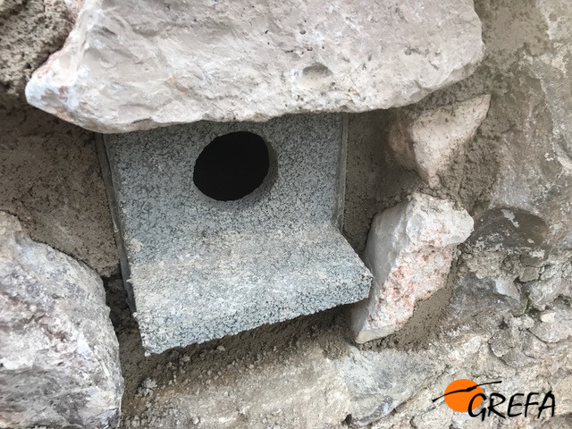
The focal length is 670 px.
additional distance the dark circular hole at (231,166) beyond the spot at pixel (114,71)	25.0 cm
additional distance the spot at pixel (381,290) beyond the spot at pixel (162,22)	14.2 cm
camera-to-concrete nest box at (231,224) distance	48.2 cm
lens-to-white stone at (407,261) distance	48.7 cm
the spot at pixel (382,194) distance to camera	51.2 cm
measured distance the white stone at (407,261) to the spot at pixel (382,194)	5.7 cm
